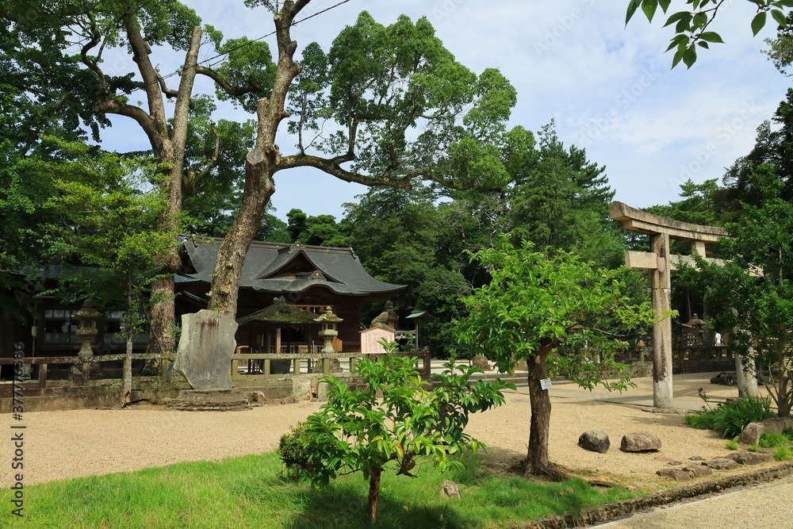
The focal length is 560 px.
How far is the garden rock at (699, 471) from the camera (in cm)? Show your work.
Edge pixels: (685, 471), (710, 468)
Actual size ≈ 31.9 cm
Size in the image = √((710 - 685)² + (471 - 468)²) = 25 px
Distance from the camera = focal length × actual size / size in the image = 560 × 31.9 / 25 = 714.6 cm
